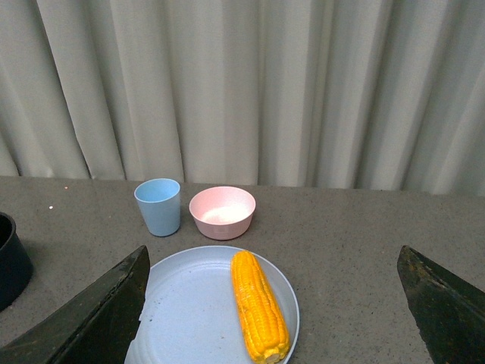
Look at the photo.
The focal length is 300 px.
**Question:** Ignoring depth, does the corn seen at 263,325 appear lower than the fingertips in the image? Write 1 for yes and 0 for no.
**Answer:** 1

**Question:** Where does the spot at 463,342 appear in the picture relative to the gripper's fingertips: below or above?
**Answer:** below

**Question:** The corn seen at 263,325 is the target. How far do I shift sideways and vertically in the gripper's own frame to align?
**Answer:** right 1.4 cm, then down 23.0 cm

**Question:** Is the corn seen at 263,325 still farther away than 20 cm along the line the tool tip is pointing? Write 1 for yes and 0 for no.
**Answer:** 0

